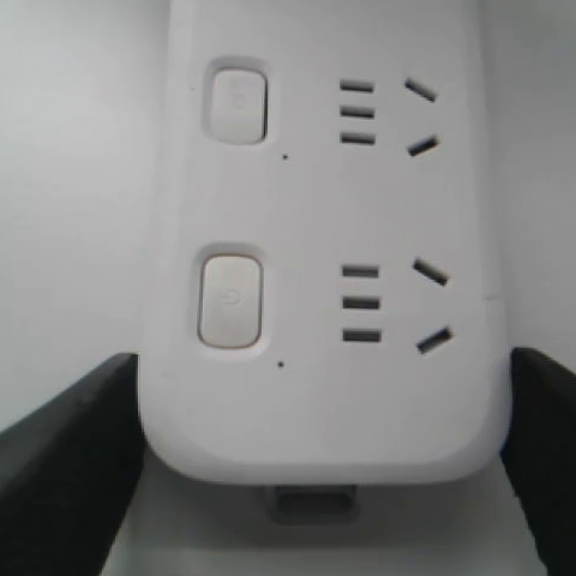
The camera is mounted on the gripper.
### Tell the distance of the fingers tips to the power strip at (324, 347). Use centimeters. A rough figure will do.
2 centimeters.

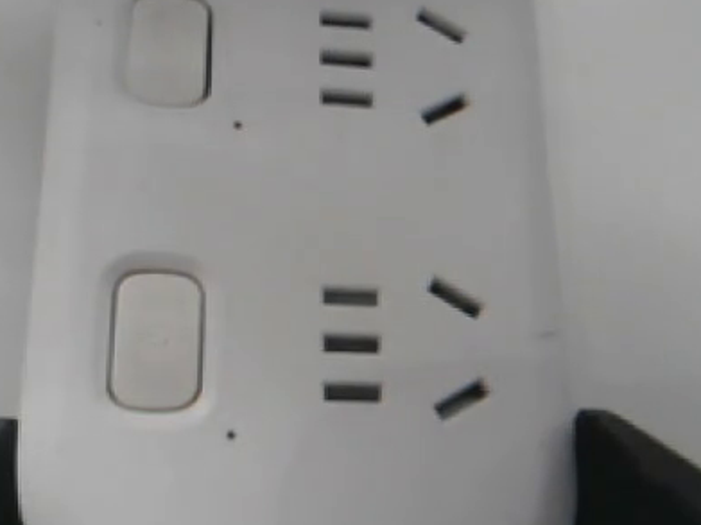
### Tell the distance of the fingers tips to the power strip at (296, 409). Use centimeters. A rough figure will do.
2 centimeters.

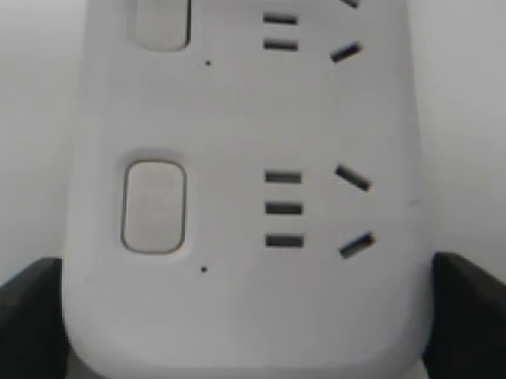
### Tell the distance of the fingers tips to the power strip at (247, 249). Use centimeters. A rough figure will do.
2 centimeters.

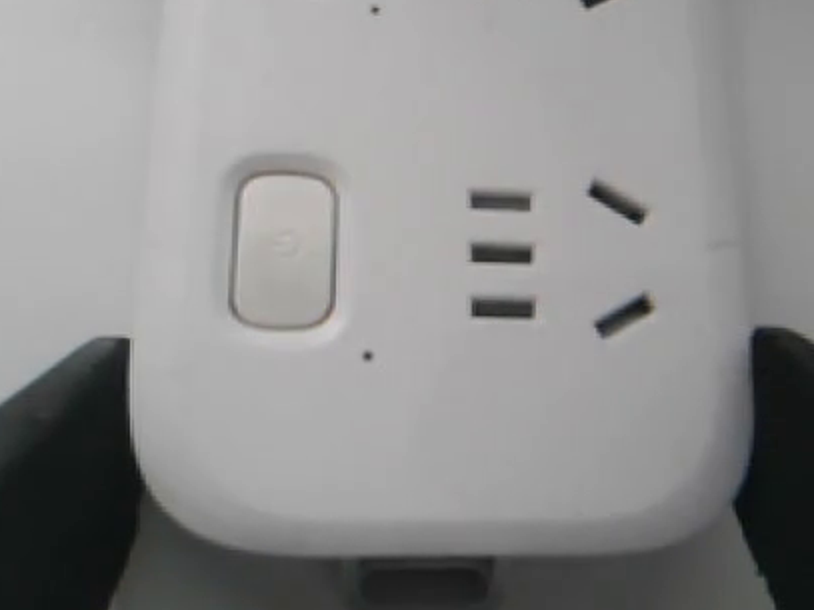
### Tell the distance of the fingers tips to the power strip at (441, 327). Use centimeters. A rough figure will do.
2 centimeters.

